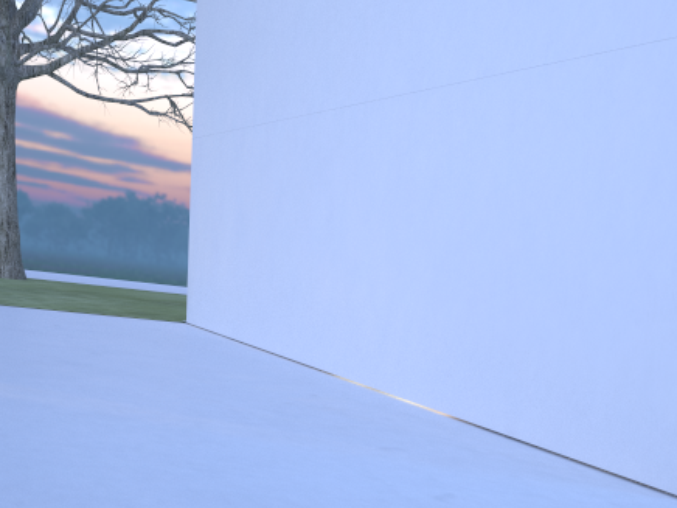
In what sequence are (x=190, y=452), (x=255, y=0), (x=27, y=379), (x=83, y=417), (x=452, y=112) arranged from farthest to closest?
(x=255, y=0) → (x=452, y=112) → (x=27, y=379) → (x=83, y=417) → (x=190, y=452)

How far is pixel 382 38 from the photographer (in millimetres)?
7209

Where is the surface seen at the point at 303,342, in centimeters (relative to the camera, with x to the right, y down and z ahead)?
(-22, 51, 815)

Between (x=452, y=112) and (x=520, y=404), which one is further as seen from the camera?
(x=452, y=112)

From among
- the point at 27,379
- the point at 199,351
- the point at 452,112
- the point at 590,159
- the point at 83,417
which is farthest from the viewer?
the point at 199,351

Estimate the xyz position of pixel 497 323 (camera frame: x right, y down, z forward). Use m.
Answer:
(0.66, 0.27, 5.58)

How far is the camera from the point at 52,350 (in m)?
7.25

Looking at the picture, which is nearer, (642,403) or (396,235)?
(642,403)

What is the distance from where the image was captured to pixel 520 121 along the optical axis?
18.3ft

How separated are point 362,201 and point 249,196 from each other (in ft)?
7.69

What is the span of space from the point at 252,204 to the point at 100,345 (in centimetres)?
191

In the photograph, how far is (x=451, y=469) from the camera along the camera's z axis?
4258 millimetres

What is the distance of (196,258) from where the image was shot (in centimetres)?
1101

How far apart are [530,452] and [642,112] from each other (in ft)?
4.02

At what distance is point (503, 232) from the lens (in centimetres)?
561

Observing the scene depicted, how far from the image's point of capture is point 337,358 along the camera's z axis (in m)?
7.52

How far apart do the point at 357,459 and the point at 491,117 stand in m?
2.03

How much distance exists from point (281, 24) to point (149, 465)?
5.57m

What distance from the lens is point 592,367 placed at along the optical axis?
15.6 feet

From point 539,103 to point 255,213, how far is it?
13.6ft

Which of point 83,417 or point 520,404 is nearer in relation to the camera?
point 83,417

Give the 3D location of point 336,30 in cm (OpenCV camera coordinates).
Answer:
(1, -112, 794)

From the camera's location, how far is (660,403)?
4.30m
